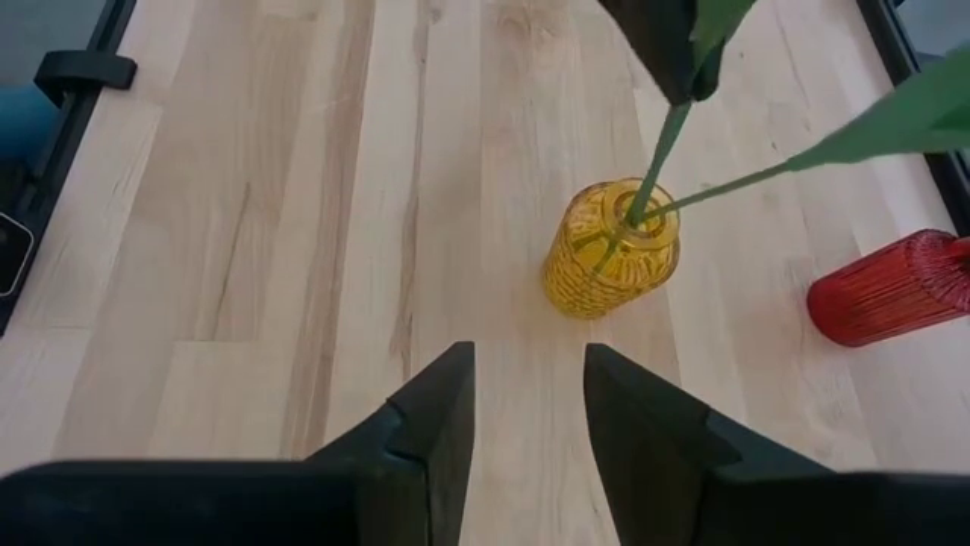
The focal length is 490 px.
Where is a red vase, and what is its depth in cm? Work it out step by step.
Location: (896, 285)
Opposite edges: (881, 249), (905, 332)
Size in the image = √((905 − 881)² + (332 − 249)²) = 86 px
True size ≈ 6.0 cm
Distance = focal length × true size / size in the image = 490 × 6.0 / 86 = 34.2 cm
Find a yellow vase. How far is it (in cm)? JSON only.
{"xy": [610, 249], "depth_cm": 26.4}
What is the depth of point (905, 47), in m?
0.52
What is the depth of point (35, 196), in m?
0.31
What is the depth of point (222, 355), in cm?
29.6
